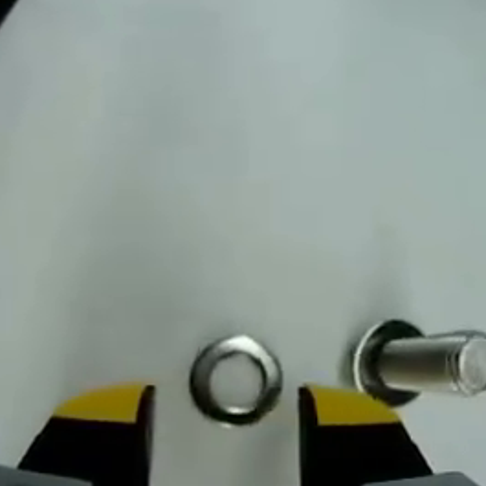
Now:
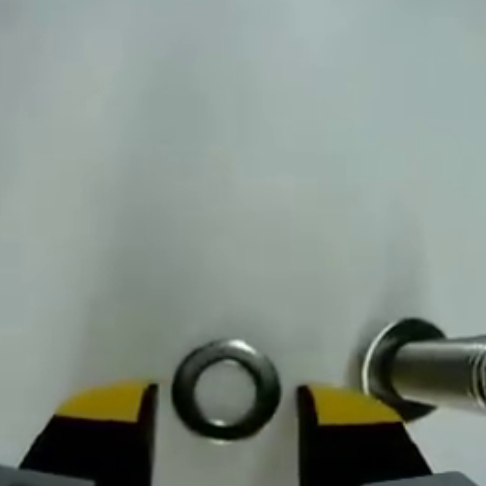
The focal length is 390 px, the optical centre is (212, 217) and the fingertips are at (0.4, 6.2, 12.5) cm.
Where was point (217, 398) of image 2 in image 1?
[229, 386]
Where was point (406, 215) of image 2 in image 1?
[391, 228]
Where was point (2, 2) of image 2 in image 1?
[17, 16]
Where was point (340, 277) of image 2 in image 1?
[332, 283]
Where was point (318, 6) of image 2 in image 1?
[316, 34]
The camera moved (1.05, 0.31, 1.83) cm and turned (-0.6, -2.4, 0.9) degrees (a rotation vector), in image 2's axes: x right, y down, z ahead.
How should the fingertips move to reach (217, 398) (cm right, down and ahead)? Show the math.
Match in image 1: (229, 386)
Lens distortion: large, but it mostly cancels out here
Without the rotation = (229, 386) rotated by (0.6, 2.4, -0.9) degrees = (248, 381)
Disparity in x = 248 - 217 = 31 px
Pixels from centre = 248 - 212 = 36 px
Depth = (focal length * move right - pixels from centre * move ahead) / disparity = (390 * 1.05 - 36 * 1.83) / 31 = (409.5 - 65.88) / 31 = 343.62 / 31 = 11.1 cm
Right of the camera: about 0.2 cm
Down from the camera: about 5.6 cm
Offset = (right, down, depth) - fingertips = (0.2, 5.6, 11.1) - (0.4, 6.2, 12.5) = (-0.2, -0.6, -1.4) cm
Between the fingers? yes
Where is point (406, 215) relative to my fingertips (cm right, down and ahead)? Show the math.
Match in image 1: (391, 228)
Lens distortion: too large to triangulate
Depth by eye: about 13.8 cm
Right of the camera: about 7.5 cm
Down from the camera: about -0.1 cm
Offset = (right, down, depth) - fingertips = (7.5, -0.1, 13.8) - (0.4, 6.2, 12.5) = (7.1, -6.3, 1.3) cm
Between the fingers? no
